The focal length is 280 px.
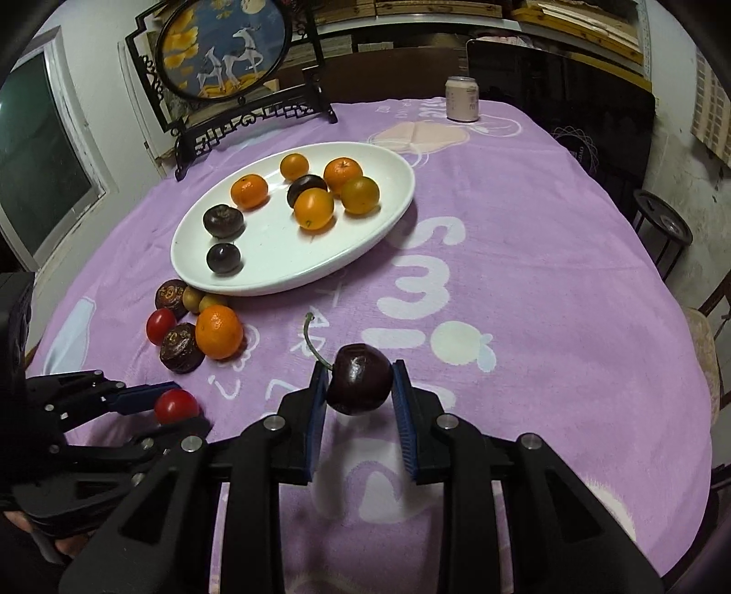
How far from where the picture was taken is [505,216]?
232 mm

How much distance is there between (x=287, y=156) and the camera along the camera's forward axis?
0.309 m

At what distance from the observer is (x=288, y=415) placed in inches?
3.27

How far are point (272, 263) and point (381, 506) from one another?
0.660ft

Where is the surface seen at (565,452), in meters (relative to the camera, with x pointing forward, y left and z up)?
(0.105, -0.111, -0.083)

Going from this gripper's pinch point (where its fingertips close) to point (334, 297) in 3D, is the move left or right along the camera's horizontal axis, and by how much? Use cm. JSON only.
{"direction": "left", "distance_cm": 2.1}

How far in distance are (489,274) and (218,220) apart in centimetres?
25.2

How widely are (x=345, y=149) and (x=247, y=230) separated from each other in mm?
160

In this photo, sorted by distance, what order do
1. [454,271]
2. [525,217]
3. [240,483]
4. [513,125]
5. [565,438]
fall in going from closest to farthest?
[240,483] → [565,438] → [454,271] → [525,217] → [513,125]

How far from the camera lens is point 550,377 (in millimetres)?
136

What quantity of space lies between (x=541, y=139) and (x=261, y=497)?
53.4cm

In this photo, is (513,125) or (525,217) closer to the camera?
(525,217)

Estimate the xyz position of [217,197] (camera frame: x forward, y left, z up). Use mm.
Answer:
(307, 183, 128)

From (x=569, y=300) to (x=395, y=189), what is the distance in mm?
183

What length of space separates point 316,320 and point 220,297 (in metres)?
0.079

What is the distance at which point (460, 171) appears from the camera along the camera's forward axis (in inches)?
11.63

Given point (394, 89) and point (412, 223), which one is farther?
point (394, 89)

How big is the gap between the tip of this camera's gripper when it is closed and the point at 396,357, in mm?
42

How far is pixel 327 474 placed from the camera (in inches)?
5.05

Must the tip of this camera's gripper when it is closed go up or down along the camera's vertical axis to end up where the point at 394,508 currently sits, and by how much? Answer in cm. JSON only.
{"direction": "down", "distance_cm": 6.8}

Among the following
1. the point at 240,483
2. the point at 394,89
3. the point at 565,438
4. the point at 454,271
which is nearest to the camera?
the point at 240,483

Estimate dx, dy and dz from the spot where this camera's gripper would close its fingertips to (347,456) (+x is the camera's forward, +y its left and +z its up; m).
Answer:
(0.005, 0.009, -0.049)

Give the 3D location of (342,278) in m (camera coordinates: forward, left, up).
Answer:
(0.217, 0.015, 0.016)

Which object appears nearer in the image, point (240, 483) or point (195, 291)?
point (240, 483)

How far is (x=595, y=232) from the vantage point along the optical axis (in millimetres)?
198

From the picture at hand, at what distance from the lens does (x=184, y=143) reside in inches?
19.76

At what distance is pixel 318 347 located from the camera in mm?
181
